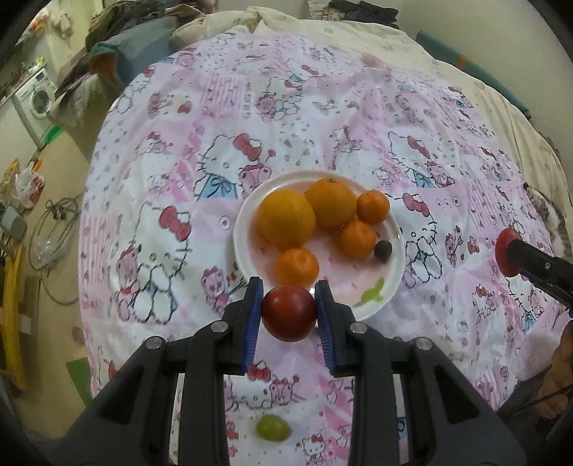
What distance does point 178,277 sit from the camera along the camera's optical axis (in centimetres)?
20.2

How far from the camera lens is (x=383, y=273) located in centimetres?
23.5

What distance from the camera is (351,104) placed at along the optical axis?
0.372m

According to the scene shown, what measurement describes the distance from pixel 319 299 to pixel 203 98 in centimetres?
40.5

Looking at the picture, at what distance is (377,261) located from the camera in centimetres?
24.9

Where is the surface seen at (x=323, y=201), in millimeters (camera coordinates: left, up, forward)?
(-39, 31, 236)

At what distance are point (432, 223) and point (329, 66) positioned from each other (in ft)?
1.662

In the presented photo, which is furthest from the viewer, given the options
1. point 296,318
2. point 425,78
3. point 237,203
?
point 425,78

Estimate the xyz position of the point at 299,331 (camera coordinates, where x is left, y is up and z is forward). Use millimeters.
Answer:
(-6, -52, 105)

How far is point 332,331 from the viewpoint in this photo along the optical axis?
7.8 centimetres

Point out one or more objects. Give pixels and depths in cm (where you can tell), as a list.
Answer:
- white plate (390, 286): 21.7 cm
- washing machine (39, 97)
- cream duvet (322, 25)
- dark red fruit (289, 313): 10.4 cm
- green grape (273, 427)
- cloth (357, 125): 36.7 cm

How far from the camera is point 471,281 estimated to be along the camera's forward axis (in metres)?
0.242

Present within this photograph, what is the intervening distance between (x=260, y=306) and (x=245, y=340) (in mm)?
36

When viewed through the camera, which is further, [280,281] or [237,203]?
[237,203]

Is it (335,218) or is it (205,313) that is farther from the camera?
(335,218)

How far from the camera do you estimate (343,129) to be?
331 mm

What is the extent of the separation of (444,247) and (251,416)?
32.4 centimetres

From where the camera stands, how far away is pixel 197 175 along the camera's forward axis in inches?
10.67
